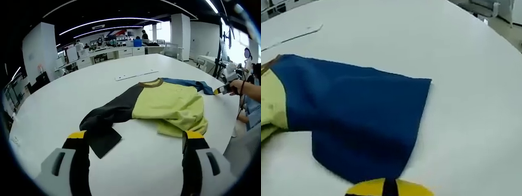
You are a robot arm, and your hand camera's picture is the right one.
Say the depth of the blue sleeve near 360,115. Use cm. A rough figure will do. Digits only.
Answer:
15
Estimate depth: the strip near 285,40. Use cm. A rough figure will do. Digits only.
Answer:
35
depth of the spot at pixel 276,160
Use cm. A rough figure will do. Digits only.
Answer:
13
